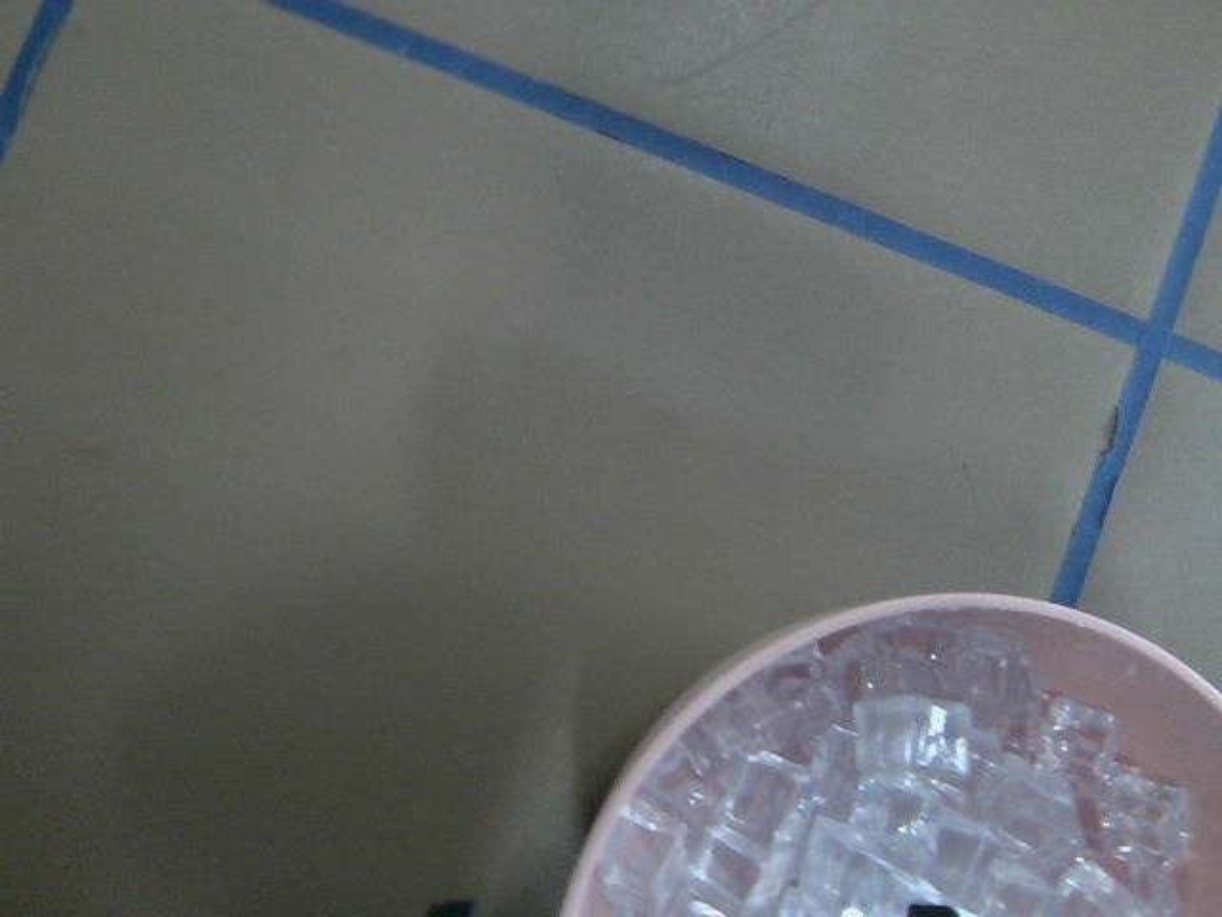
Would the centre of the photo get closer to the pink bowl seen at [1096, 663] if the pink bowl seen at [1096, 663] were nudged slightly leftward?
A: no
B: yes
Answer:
B
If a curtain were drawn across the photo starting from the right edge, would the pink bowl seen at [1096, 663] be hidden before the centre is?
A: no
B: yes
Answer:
B
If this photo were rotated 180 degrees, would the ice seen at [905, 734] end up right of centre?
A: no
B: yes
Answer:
A
